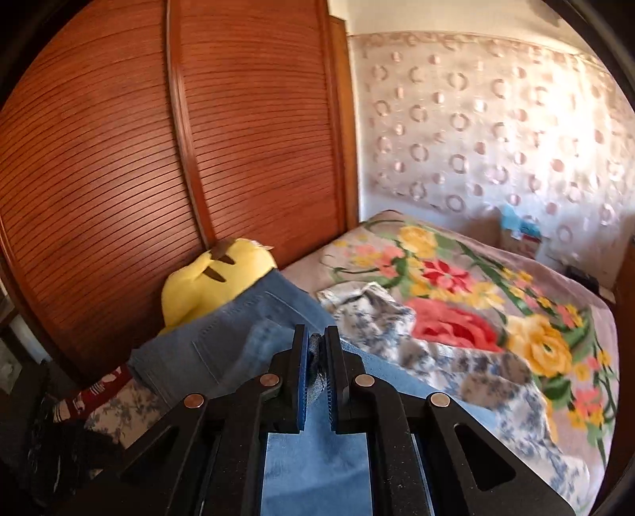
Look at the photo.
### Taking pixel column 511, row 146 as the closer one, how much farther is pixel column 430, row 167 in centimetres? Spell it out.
fifty centimetres

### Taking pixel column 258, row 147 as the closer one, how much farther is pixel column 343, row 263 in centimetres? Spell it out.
twenty-one centimetres

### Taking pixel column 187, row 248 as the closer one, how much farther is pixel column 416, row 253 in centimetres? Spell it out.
thirty-one centimetres

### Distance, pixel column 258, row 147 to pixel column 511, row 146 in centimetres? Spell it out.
one hundred fifty-six centimetres

